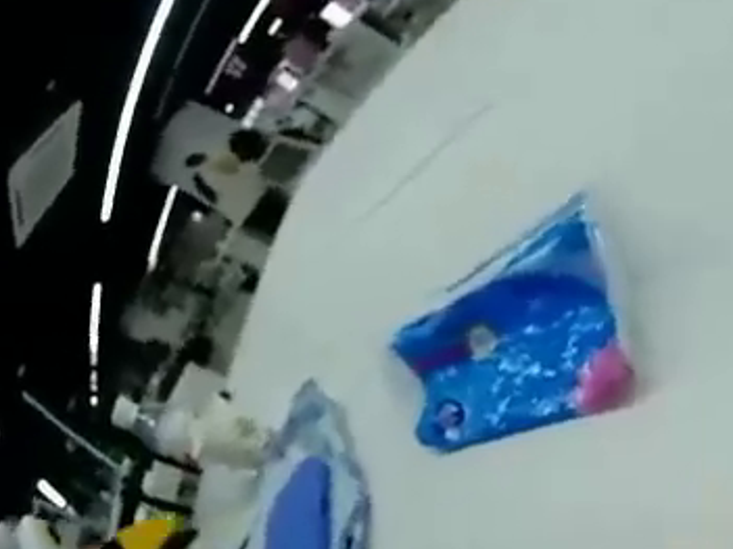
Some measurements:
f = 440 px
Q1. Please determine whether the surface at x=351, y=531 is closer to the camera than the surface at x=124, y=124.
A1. yes

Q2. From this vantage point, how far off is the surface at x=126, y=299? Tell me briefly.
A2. About 4317 millimeters.

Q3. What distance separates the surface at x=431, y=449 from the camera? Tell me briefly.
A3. About 222 millimeters.

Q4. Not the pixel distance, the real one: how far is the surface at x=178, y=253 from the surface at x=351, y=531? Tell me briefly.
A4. Just about 4591 millimeters.

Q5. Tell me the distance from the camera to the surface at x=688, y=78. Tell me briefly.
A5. About 176 millimeters.

